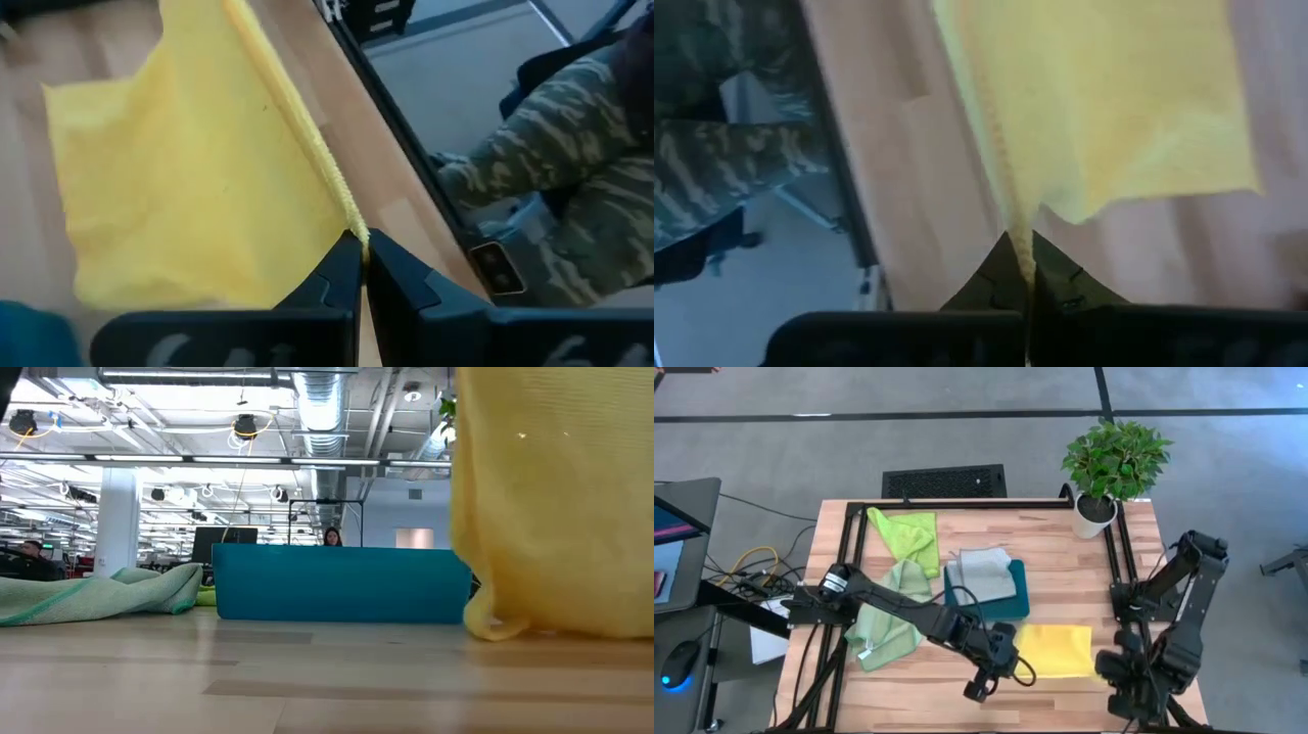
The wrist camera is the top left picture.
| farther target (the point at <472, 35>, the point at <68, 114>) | The point at <472, 35>. |
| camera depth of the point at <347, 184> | 305 mm. |
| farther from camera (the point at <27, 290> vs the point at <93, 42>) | The point at <93, 42>. |
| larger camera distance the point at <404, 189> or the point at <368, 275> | The point at <404, 189>. |
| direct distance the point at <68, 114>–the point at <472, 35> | 1436 mm. |
